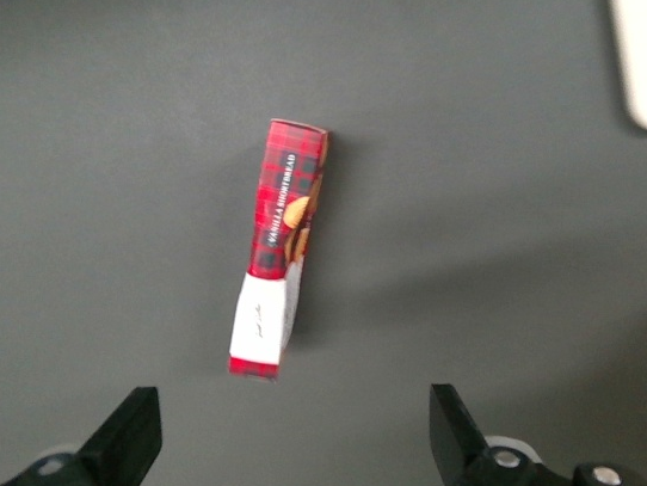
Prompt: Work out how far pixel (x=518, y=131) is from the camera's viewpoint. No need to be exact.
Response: 17 inches

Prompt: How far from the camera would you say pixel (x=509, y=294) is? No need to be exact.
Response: 18 inches

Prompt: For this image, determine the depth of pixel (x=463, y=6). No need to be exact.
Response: 16 inches

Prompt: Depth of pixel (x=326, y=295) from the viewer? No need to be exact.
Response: 19 inches

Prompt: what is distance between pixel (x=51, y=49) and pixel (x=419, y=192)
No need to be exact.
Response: 15 inches

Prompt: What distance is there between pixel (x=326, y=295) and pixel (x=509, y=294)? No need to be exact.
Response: 7 inches

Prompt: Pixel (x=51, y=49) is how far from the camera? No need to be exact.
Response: 17 inches

